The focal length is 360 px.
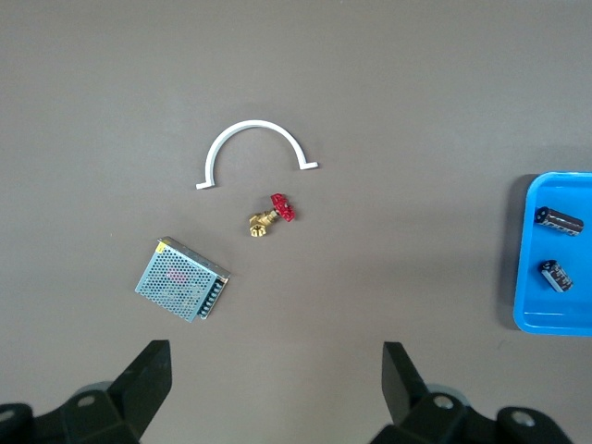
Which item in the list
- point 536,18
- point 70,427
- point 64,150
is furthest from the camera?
point 64,150

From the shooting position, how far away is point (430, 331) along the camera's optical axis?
62.3 cm

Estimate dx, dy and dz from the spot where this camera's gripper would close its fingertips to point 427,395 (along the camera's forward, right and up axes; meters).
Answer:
(-0.052, 0.051, 0.009)

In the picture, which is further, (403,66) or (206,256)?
(206,256)

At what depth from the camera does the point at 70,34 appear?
58.3cm

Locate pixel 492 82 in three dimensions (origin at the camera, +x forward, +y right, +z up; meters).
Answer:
(0.563, 0.307, 0.227)

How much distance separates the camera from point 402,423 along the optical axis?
0.09 m

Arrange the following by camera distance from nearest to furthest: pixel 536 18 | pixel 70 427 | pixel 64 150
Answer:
pixel 70 427, pixel 536 18, pixel 64 150

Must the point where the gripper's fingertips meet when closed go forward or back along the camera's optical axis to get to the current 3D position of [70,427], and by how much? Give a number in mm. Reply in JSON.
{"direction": "back", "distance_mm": 71}

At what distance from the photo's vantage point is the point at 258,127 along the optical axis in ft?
1.94

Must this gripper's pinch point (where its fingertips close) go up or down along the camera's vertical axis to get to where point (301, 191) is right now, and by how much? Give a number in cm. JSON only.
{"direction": "up", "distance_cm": 11.9}

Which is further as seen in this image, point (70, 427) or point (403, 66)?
point (403, 66)

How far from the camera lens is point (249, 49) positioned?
573mm

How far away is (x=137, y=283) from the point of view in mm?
636

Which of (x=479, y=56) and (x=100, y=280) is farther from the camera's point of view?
(x=100, y=280)

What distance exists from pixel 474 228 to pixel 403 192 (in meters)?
0.13

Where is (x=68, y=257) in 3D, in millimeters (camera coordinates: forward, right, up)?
(635, -411, -57)

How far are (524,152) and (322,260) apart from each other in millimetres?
373

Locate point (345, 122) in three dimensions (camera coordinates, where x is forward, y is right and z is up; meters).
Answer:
(0.582, 0.075, 0.168)

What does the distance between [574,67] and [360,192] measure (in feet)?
1.25

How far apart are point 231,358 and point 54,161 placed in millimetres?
463

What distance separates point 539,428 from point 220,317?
1.945 feet

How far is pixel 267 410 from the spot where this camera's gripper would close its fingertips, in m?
0.57

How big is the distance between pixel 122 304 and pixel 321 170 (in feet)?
1.40

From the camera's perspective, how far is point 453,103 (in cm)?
57.0

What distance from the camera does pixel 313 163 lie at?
57.0 cm

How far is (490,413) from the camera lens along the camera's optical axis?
0.64m
